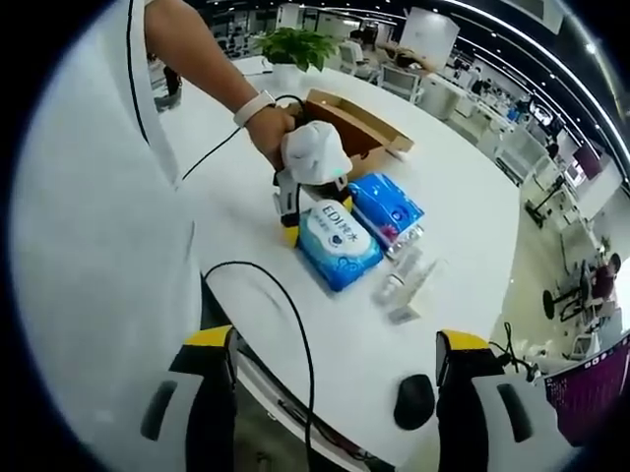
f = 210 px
With the camera unmoved, the horizontal direction the black mouse must move in to be centred is left.
the location of the black mouse at 414,408 relative to the blue tissue pack at 333,241, in camera left/right, up/down, forward/back: 12.2 centimeters right, 25.0 centimeters down and 9.0 centimeters back
